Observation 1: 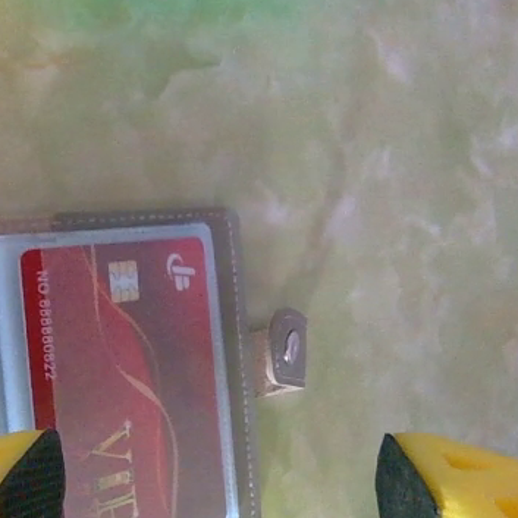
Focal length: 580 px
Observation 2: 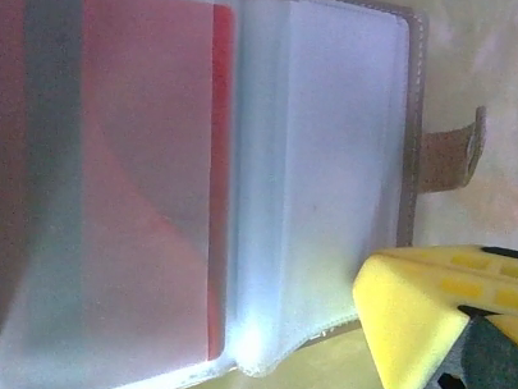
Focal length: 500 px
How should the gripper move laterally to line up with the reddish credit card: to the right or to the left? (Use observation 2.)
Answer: Left.
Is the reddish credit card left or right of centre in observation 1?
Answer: Left.
